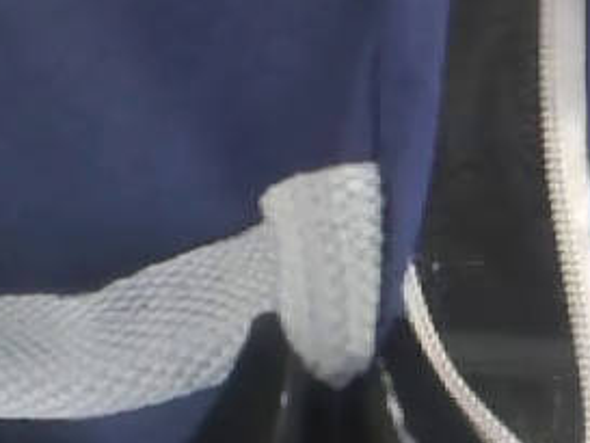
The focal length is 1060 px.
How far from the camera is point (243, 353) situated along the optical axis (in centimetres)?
10.7

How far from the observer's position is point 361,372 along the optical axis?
0.341 ft

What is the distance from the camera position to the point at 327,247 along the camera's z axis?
4.15 inches

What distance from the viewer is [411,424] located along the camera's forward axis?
3.69 inches

